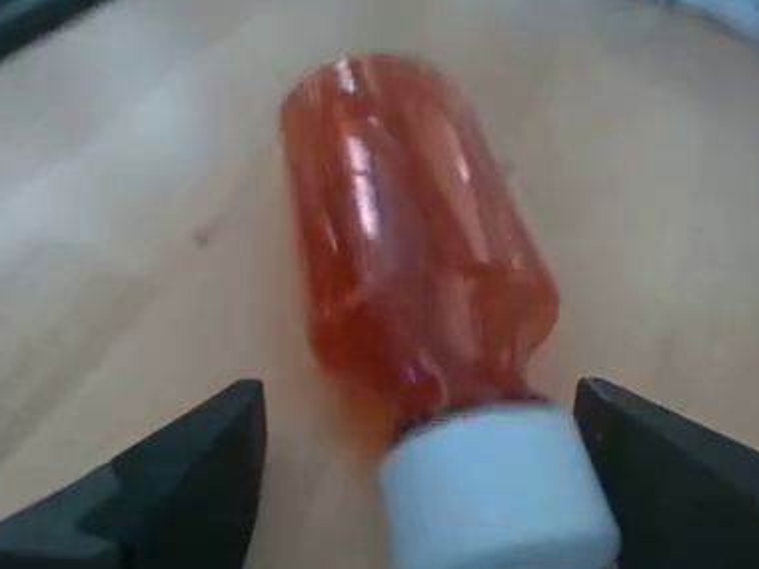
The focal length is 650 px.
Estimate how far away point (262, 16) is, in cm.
20.6
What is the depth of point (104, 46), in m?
0.189
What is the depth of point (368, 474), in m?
0.108
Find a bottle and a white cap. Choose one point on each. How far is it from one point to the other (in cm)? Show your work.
Bottle: pixel (432, 292), depth ≈ 9.7 cm
White cap: pixel (502, 524), depth ≈ 7.5 cm
Gap across the image ≈ 2.8 cm
Depth gap = 9.7 - 7.5 = 2.2 cm
Total distance = sqrt(gap across the image^2 + depth gap^2) = sqrt(2.8^2 + 2.2^2) = 3.6 cm
